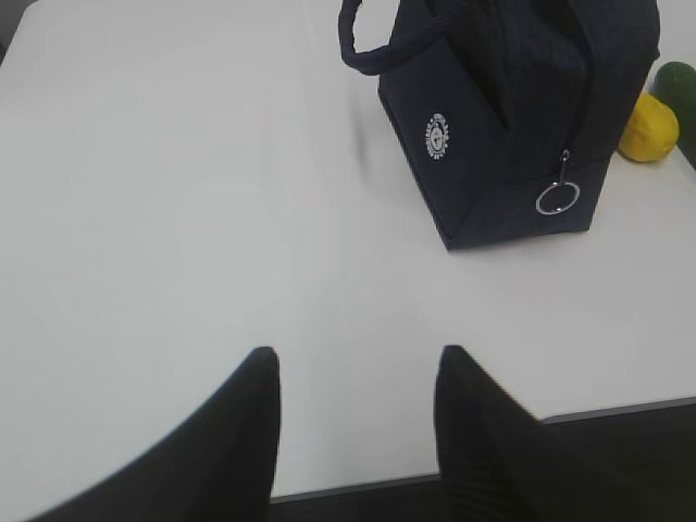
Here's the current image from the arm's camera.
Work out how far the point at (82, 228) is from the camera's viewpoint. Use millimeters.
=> 389
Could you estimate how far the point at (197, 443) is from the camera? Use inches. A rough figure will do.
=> 3
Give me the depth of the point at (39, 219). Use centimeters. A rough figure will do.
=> 39
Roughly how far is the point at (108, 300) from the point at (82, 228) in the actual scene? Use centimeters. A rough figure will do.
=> 6
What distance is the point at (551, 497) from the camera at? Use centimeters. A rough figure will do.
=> 7
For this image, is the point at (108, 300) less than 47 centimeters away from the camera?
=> Yep.
